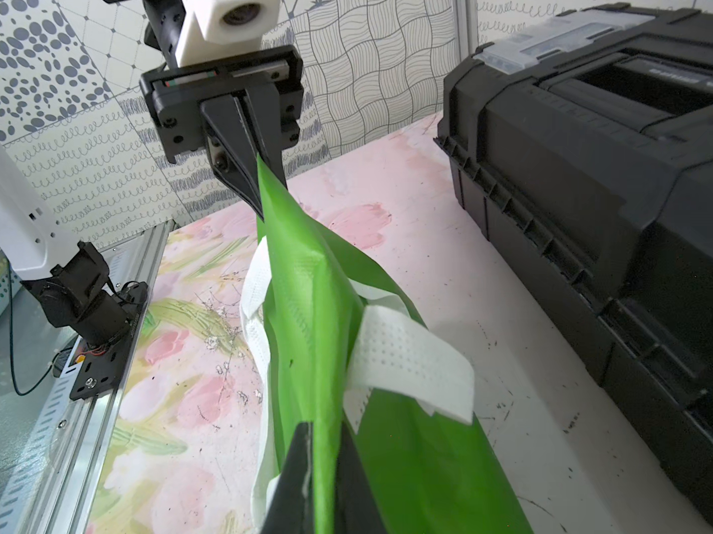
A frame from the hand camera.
What distance is pixel (306, 464) from the camera at? Report lengths in cm. Digits only.
Answer: 7.7
What distance is pixel (150, 411) from the camera at? Report lengths in cm. Digits only.
Answer: 39.2
What distance is pixel (79, 503) from the camera at? Report lengths in cm. Digits only.
Answer: 33.4
What distance is pixel (52, 167) from the camera at? Report lengths in cm. Digits only.
Answer: 59.9
